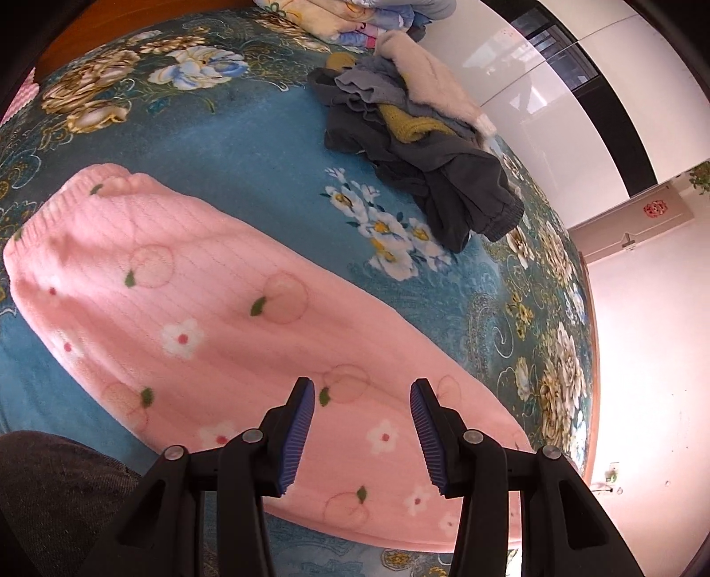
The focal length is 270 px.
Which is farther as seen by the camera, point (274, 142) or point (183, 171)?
point (274, 142)

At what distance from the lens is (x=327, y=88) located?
338 mm

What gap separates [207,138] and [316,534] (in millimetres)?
471

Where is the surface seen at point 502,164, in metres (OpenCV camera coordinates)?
(0.552, -0.566, 0.831)

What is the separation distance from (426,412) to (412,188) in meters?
0.386

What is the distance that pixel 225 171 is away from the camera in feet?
0.859

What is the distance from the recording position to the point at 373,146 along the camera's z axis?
33.1 centimetres

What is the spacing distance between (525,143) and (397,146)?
148.8 centimetres

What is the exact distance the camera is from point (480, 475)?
0.188 ft

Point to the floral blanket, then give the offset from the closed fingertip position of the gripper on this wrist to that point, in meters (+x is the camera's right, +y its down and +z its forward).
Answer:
(249, 147), offset (-0.144, -0.250, 0.157)

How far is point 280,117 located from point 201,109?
0.126 meters

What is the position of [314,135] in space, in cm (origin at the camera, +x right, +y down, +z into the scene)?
(-7.0, -27.2, 35.2)

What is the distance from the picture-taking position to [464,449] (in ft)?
0.228

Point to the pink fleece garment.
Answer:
(213, 320)

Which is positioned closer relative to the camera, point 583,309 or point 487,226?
point 487,226

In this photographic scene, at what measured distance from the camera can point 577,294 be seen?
3.024ft

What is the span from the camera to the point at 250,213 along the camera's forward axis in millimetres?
268

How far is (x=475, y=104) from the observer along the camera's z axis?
0.300m

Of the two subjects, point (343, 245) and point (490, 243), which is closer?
point (343, 245)
